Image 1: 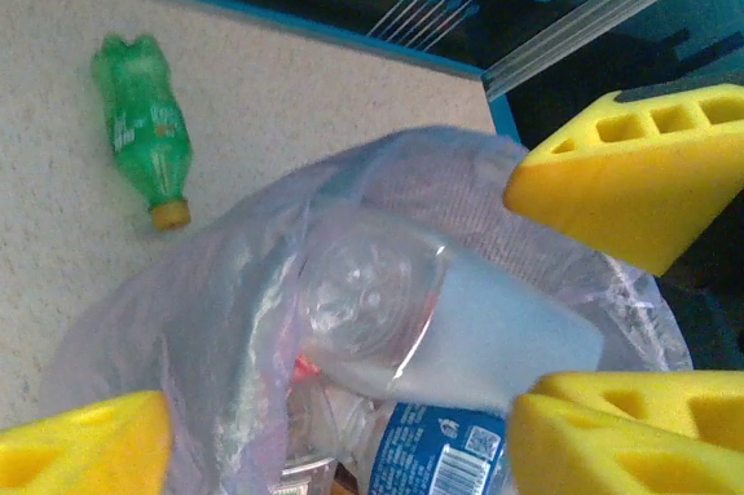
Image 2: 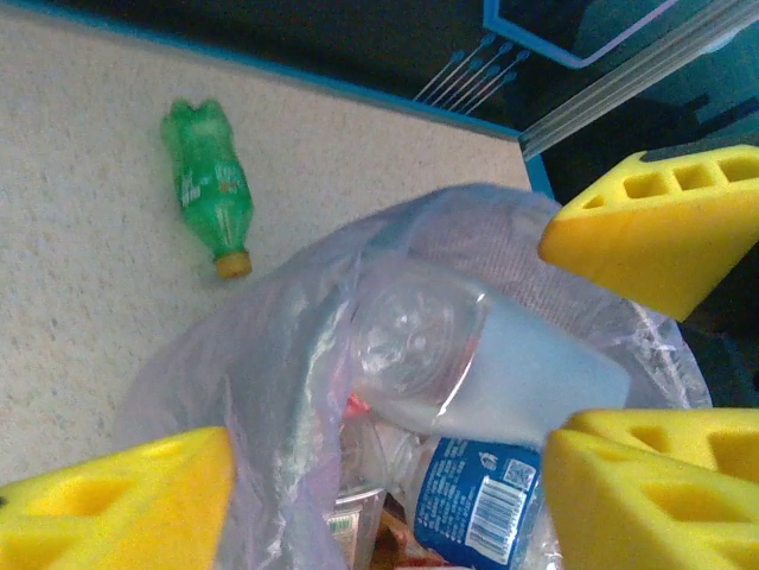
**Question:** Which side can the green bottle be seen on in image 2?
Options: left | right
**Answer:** left

